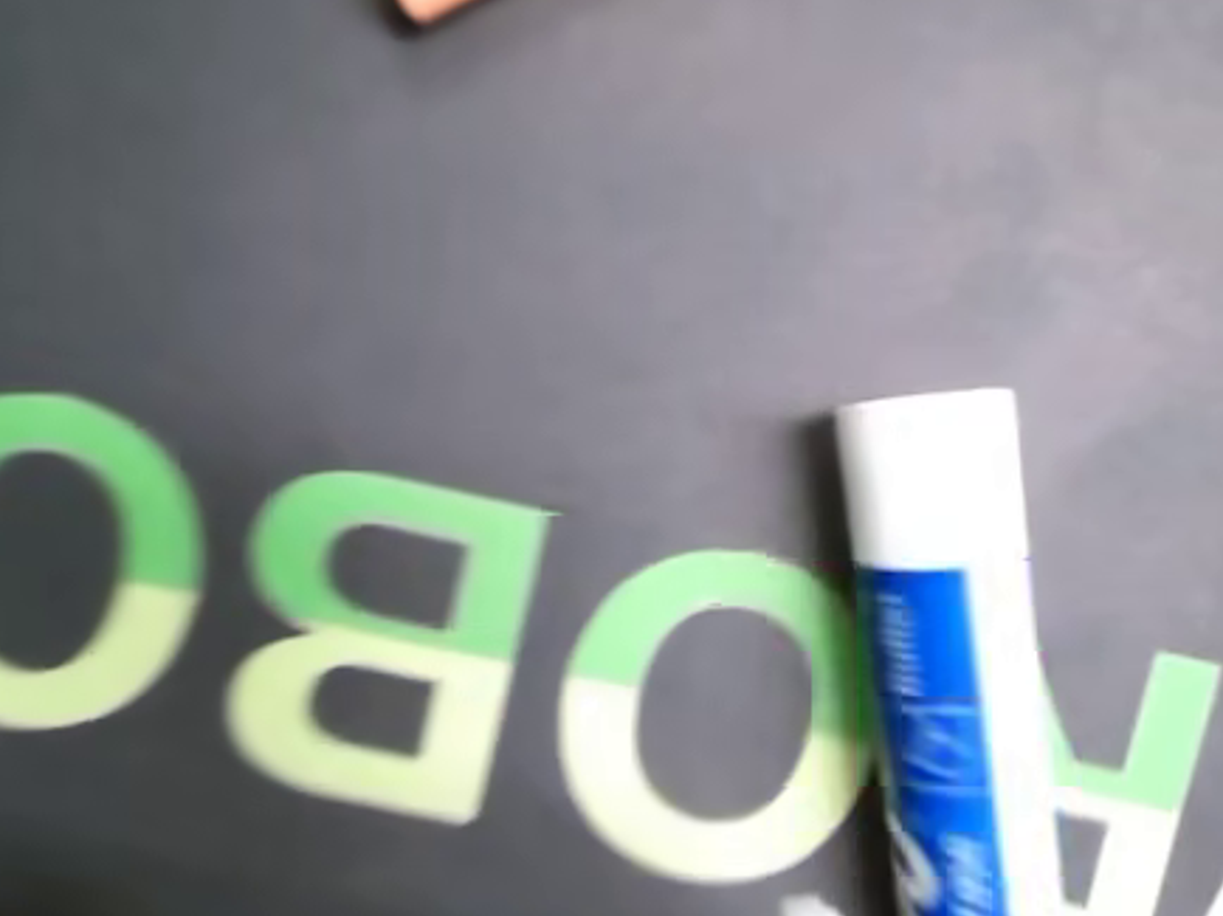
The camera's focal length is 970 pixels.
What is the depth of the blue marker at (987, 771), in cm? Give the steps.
Actual span ≈ 1.8 cm
Opposite edges: (884, 782), (1050, 765)
Apparent span = √((1050 - 884)² + (782 - 765)²) = 167 px
Distance = focal length · actual span / apparent span = 970 · 1.8 / 167 = 10.5 cm
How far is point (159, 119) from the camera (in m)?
0.115
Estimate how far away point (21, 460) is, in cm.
11.8
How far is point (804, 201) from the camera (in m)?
0.116
